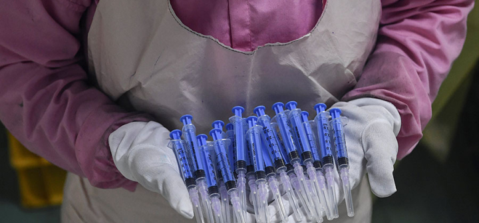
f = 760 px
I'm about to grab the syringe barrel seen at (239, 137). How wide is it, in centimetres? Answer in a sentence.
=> The true width of the syringe barrel seen at (239, 137) is 1.1 cm.
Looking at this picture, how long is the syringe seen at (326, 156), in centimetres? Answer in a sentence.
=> The longest side of the syringe seen at (326, 156) is approximately 12.6 cm.
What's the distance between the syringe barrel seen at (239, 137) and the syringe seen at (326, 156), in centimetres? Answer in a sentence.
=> The vector from the syringe barrel seen at (239, 137) to the syringe seen at (326, 156) has a length of 9.7 cm.
